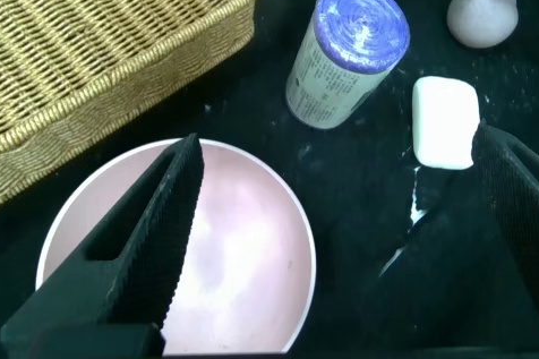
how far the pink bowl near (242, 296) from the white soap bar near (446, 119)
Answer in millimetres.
231 millimetres.
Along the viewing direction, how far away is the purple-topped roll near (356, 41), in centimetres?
22.3 centimetres.
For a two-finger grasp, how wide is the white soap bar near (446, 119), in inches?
2.5 inches.
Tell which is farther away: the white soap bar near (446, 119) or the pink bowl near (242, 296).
The white soap bar.
